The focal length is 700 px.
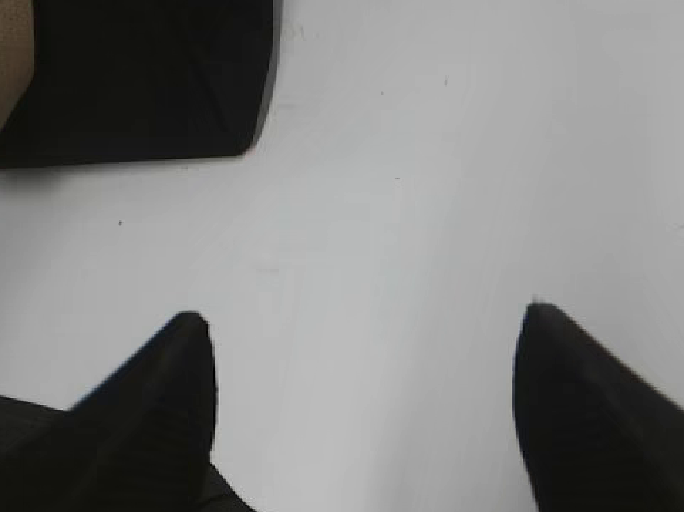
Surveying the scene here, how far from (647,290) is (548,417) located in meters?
0.240

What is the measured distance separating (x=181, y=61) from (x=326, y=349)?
155 mm

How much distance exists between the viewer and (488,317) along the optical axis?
0.330 m

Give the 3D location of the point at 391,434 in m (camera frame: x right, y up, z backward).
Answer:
(0.022, -0.080, -0.317)

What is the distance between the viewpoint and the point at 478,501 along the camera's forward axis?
299 millimetres

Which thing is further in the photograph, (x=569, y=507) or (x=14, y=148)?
(x=14, y=148)

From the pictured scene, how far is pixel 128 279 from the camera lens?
0.374 metres

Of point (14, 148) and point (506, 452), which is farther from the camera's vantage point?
point (14, 148)

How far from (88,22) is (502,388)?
0.250m

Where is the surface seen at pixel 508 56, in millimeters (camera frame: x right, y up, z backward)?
(95, 114, -390)

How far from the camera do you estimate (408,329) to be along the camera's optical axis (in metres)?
0.335

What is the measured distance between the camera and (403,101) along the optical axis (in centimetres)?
39.0

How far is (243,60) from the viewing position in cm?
38.7

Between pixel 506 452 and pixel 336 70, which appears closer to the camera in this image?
pixel 506 452

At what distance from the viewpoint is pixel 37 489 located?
0.248 ft

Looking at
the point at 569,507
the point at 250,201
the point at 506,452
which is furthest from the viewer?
the point at 250,201

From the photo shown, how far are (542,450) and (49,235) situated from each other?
34.6 cm

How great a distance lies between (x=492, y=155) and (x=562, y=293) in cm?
8.4

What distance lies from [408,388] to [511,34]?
0.214 meters

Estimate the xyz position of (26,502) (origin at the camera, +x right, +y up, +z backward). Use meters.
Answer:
(-0.032, -0.025, -0.073)

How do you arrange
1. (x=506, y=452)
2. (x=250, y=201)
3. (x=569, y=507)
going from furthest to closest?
(x=250, y=201) → (x=506, y=452) → (x=569, y=507)

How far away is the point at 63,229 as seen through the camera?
39.5 centimetres

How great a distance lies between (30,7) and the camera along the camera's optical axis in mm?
311
